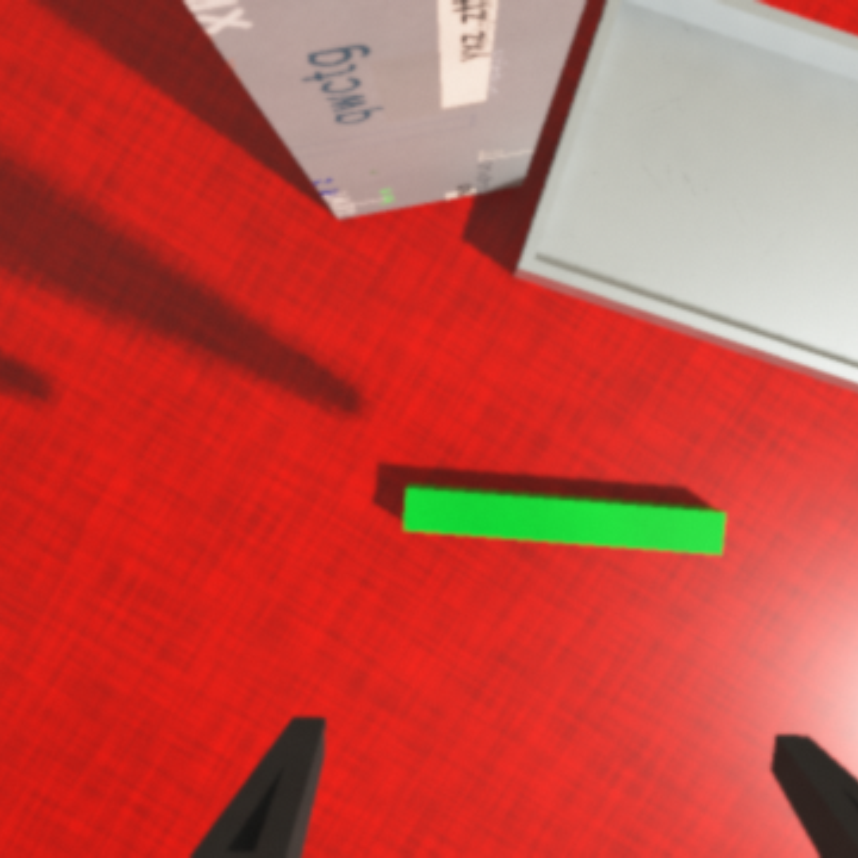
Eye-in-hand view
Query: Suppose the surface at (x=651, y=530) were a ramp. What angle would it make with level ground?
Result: about 0 deg
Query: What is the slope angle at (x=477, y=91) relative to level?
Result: about 90 deg
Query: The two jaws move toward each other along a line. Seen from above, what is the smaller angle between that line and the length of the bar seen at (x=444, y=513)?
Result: about 2 deg
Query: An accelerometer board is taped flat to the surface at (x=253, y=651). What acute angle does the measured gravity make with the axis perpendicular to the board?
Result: about 0 deg
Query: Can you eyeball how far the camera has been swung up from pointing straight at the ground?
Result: about 4 deg
